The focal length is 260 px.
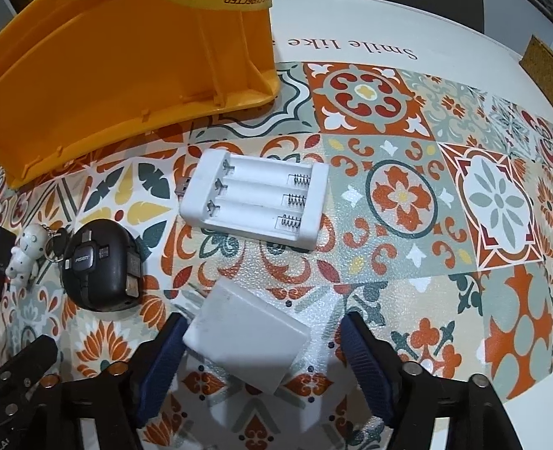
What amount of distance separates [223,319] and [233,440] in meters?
0.070

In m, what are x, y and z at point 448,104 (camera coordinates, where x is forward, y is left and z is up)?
(0.186, -0.162, 0.117)

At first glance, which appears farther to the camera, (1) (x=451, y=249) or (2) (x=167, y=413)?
(1) (x=451, y=249)

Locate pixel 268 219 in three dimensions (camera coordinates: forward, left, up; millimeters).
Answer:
(136, 4, 3)

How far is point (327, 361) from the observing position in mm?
113

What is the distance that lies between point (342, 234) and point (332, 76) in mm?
149

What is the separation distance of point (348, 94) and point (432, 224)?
0.395 feet

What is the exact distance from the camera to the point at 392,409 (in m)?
0.058

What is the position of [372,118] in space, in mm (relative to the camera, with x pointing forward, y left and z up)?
(175, -73, 81)

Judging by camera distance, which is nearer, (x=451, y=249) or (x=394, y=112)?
(x=451, y=249)

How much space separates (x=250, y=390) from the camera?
0.109m

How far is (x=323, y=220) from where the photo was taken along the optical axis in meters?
0.142

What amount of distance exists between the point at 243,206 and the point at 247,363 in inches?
3.16

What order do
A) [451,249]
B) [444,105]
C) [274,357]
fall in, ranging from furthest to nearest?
[444,105]
[451,249]
[274,357]

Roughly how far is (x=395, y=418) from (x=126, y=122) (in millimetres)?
234

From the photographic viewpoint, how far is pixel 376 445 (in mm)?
92

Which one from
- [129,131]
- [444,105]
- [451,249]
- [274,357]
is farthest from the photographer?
[444,105]

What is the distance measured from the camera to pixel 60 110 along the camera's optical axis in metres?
0.130

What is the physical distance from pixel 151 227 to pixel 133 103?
0.096 m

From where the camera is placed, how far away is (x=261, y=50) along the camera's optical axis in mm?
153

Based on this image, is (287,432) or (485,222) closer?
(287,432)

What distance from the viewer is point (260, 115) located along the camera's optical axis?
0.179 m

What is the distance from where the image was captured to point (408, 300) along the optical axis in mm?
123
